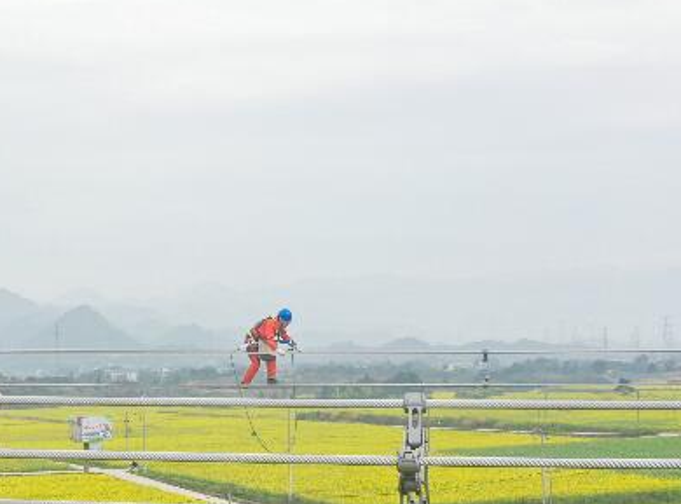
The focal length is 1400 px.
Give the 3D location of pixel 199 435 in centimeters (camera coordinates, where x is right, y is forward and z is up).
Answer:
(-342, 3384, -449)

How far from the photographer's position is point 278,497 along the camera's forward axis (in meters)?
23.8

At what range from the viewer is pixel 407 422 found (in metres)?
5.39

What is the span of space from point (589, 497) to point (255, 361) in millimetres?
6247

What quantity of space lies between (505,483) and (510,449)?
6.71 m

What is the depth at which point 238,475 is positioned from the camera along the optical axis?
89.3 feet

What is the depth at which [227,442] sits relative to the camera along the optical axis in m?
30.9

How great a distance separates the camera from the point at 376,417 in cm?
4280

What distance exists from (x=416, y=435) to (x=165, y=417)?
36759 millimetres

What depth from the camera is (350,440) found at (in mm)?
31852

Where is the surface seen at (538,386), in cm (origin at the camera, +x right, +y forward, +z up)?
(252, 1823, -174)

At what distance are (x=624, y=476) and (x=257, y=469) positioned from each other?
721 centimetres

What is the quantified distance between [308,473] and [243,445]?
282 centimetres

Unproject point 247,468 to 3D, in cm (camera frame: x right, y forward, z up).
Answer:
(-188, 2810, -439)

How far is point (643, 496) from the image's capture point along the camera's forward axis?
79.0ft

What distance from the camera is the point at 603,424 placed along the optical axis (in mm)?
38180

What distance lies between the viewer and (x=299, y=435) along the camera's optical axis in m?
34.7
